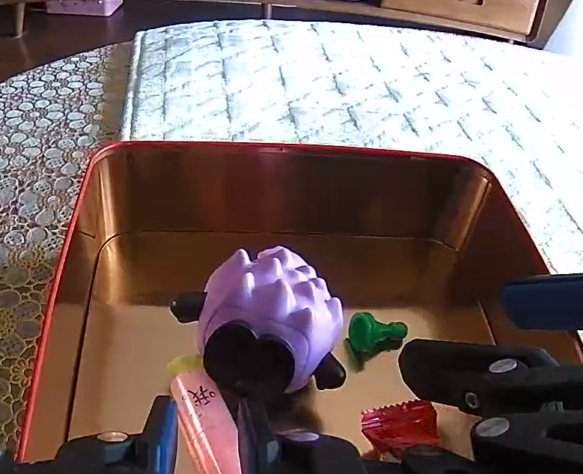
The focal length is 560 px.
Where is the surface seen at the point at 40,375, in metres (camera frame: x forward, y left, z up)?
(0.147, 0.072, -0.040)

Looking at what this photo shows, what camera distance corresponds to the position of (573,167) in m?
0.394

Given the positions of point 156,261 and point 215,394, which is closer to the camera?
point 215,394

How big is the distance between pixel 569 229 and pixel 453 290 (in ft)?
0.405

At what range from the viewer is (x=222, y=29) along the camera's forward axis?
1.485ft

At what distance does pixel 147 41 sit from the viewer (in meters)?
0.438

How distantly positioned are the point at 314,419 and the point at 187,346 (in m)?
0.062

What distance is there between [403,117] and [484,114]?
0.260 ft

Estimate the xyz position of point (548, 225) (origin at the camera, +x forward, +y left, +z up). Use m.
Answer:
(0.334, -0.166, 0.010)

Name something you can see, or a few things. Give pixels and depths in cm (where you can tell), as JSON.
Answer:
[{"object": "purple spiky toy", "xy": [274, 312], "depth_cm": 18.7}, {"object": "red wrapper", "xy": [401, 424], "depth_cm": 18.4}, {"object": "red tin", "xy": [289, 154], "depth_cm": 24.4}, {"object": "pink tube", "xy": [206, 436]}]

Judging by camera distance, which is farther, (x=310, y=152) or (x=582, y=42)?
(x=582, y=42)

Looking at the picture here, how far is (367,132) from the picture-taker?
381mm

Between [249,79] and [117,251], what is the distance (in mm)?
197

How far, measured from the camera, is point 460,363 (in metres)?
0.150

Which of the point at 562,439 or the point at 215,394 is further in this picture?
the point at 215,394

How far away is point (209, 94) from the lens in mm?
384

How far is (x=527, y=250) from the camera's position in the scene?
0.718ft

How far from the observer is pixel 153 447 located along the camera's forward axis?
4.05 inches
